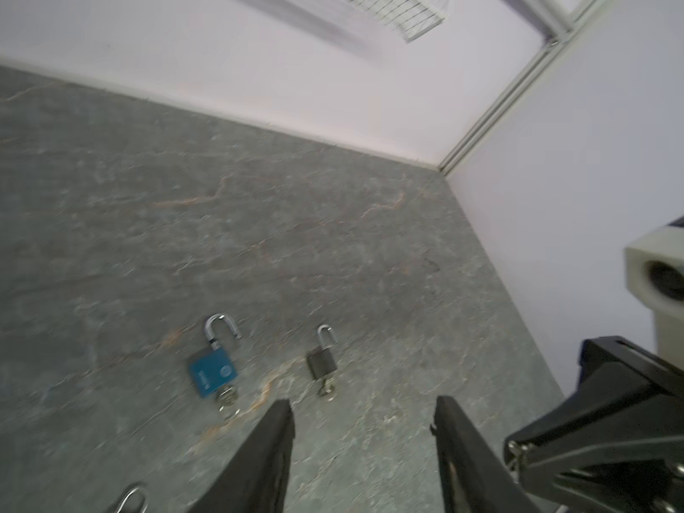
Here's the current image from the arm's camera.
1. the depth at the surface at <214, 116>? (Unit: centimetres) Just the number.
51.7
2. Give the depth of the surface at <567, 142> relative to the camera. (Unit: centimetres) Just the number.
61.7
3. From where this photo was taken, how far away is the surface at <285, 35>? (Unit: centimetres) Just the number.
48.2
4. How much further from the camera does the surface at <86, 79> appear to be than the surface at <125, 406>? (Unit: centimetres) Just the number.
15.7
5. what depth is the surface at <308, 161> at
(Unit: centimetres) Just the number.
57.3
6. Estimate how far the surface at <285, 35> lies from the surface at <547, 237> in the physical scene. (Unit: centimetres) Just the number.
67.5
7. Looking at this photo, what's the depth of the surface at <547, 237>? (Unit: centimetres) Just the number.
65.0
8. In the actual world, the surface at <125, 406> is how far from the surface at <86, 79>? (Unit: centimetres) Just the number.
43.3
